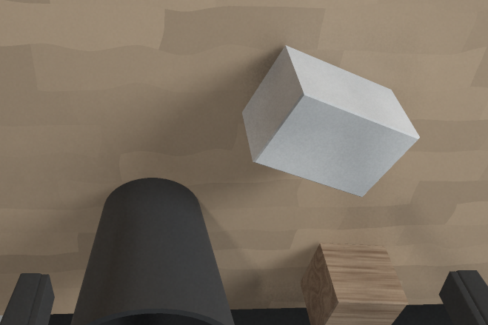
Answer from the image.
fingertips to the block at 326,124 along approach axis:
0.06 m
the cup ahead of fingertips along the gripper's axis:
0.04 m
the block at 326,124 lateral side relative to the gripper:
right
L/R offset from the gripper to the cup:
0.03 m to the left
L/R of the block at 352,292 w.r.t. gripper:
right
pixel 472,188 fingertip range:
0.17 m
